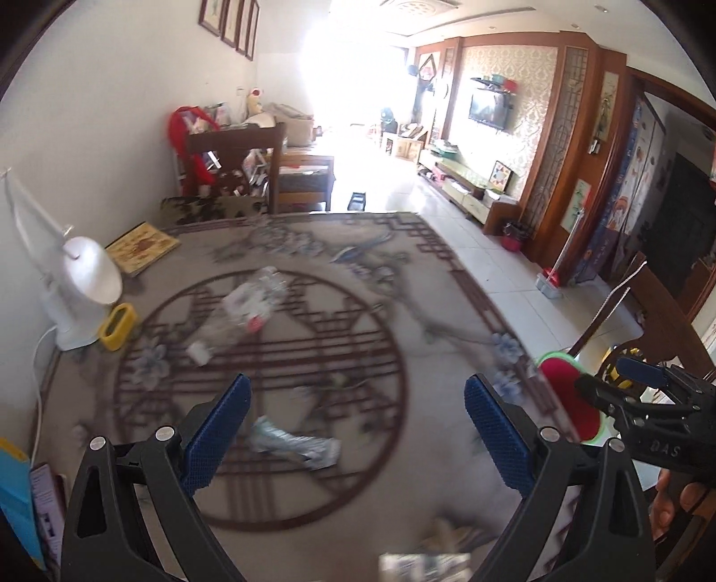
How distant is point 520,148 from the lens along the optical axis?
7.047 ft

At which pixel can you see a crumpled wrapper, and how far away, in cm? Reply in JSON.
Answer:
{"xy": [293, 443], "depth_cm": 25.3}

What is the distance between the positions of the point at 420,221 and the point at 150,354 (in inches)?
27.41

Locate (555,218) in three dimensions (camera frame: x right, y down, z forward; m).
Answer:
(1.735, -0.733, 1.882)

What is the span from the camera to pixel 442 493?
0.791 feet

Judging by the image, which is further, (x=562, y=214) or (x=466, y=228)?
(x=466, y=228)

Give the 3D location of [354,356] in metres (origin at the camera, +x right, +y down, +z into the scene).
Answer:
(-0.005, 0.075, 0.374)

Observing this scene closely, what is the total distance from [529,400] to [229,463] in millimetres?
409

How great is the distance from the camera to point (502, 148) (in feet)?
7.90

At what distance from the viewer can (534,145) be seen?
194.9cm

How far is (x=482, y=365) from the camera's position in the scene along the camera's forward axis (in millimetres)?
382

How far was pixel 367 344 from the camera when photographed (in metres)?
0.39

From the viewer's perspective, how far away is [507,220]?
2387 millimetres

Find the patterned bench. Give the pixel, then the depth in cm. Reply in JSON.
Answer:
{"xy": [430, 448], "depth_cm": 28.4}

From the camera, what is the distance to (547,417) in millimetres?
313

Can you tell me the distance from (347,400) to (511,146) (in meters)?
3.11

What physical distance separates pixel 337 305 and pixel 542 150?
2593 millimetres

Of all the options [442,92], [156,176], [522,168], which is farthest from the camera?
[442,92]

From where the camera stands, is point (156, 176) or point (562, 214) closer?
point (156, 176)
